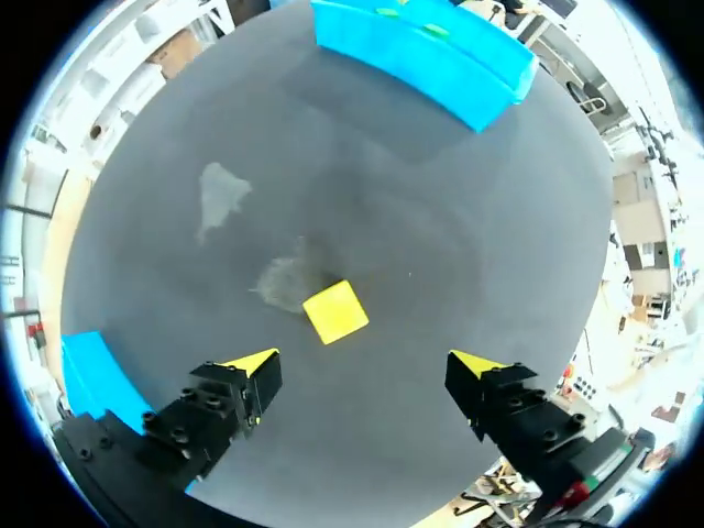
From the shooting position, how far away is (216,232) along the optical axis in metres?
0.162

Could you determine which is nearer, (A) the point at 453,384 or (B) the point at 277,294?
(A) the point at 453,384

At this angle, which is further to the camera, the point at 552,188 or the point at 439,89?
the point at 552,188

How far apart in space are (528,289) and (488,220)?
0.274ft

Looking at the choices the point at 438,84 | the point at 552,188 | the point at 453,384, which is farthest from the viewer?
the point at 552,188

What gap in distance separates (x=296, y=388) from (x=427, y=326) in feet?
0.387

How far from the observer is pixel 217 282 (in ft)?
0.527

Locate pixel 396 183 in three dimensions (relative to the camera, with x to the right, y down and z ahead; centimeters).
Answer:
(2.7, -7.0, 17.8)

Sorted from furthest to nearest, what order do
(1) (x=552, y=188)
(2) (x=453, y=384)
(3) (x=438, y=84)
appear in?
1. (1) (x=552, y=188)
2. (3) (x=438, y=84)
3. (2) (x=453, y=384)

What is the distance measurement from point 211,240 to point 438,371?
0.220m

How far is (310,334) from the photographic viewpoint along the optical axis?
0.549ft

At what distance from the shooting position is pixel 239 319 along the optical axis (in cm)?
16.2

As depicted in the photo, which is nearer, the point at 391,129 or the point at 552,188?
the point at 391,129

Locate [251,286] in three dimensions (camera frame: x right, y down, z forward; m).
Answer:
(-0.086, 0.013, 0.164)

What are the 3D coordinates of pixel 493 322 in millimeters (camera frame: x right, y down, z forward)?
(119, 49, 184)

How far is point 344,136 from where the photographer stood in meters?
0.176

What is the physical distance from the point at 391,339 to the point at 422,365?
0.124 feet

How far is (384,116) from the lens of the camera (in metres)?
0.181

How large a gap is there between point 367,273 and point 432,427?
16.0 cm

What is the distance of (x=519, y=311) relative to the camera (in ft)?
0.616

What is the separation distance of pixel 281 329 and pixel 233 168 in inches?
5.59

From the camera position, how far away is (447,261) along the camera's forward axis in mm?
180

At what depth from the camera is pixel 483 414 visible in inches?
2.53
